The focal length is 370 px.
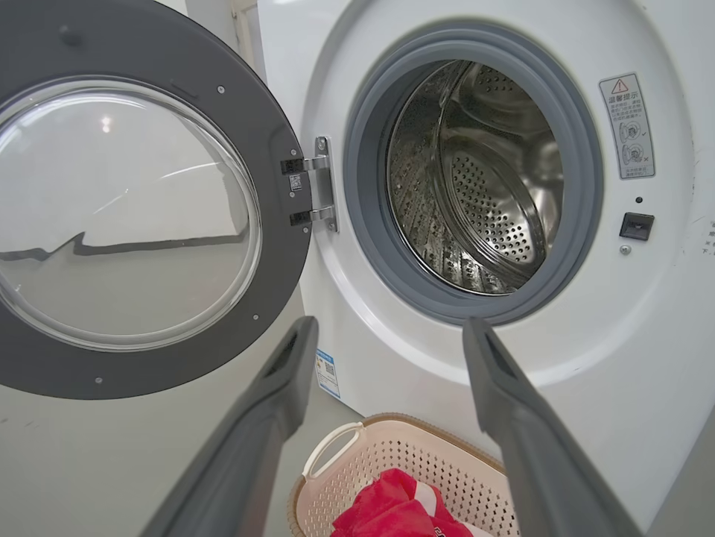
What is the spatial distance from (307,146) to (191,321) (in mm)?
298

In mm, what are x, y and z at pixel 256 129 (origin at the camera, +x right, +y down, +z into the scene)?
(-128, -175, 485)

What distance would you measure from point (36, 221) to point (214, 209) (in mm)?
176

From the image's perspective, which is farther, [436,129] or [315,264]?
[436,129]

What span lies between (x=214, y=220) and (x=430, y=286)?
0.312 meters

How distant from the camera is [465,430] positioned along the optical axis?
501 millimetres

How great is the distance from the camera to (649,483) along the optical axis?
0.335 meters

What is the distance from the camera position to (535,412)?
0.227 feet

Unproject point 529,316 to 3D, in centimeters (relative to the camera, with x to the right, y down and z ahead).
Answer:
(19.4, 5.4, 40.1)

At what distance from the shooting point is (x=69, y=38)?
37.0 cm

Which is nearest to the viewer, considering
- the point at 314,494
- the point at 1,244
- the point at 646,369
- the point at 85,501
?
the point at 646,369

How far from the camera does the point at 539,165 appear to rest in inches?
26.63

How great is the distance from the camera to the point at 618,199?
1.005ft

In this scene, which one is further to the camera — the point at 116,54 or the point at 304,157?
the point at 304,157

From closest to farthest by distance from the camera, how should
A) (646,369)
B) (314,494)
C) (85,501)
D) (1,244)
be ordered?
(646,369) < (1,244) < (314,494) < (85,501)

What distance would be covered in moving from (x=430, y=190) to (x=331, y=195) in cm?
31.5

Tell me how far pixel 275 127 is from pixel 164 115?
13.0cm

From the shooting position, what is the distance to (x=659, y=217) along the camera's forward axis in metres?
0.286

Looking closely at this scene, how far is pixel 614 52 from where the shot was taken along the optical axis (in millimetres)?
278

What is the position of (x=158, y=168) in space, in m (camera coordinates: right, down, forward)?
(-0.227, -0.113, 0.437)

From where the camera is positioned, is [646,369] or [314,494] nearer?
[646,369]

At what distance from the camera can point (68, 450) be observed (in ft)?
2.353

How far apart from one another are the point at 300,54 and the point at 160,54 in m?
0.174
